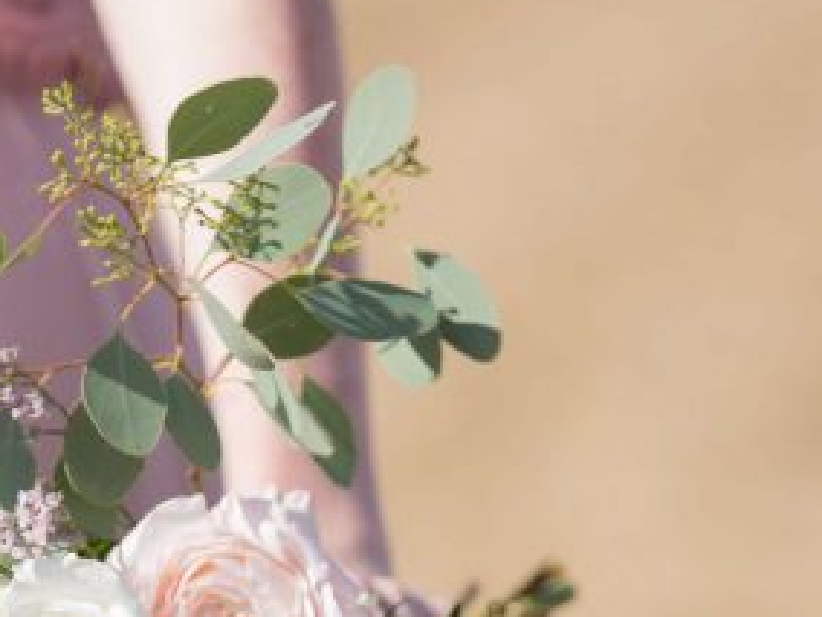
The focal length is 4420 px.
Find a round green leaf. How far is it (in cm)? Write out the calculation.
Position in the image: (369, 308)
Opposite edges: (299, 296), (435, 320)
Size in the image = sqrt((435 - 299)^2 + (320 - 296)^2) = 138 px
Real size ≈ 4.4 cm
Distance from the camera = focal length * real size / size in the image = 4420 * 4.4 / 138 = 140.9 cm
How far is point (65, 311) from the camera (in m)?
1.629
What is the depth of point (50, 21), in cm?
161.6
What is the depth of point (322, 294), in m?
1.410
